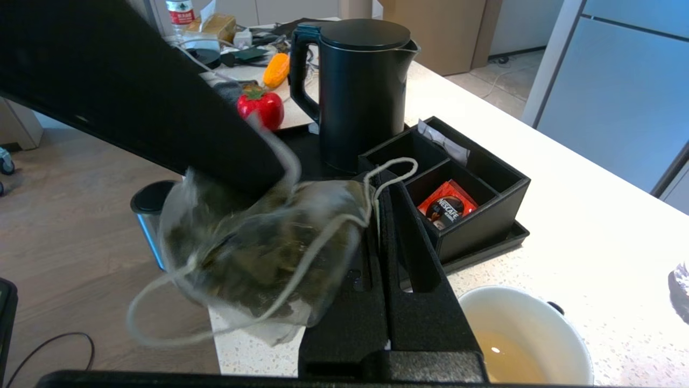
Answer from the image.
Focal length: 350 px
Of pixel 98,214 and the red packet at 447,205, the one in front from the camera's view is the red packet at 447,205.
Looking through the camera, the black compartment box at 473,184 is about 38.9cm away.
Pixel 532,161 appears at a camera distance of 54.9cm.
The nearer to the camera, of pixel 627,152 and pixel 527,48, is pixel 627,152.
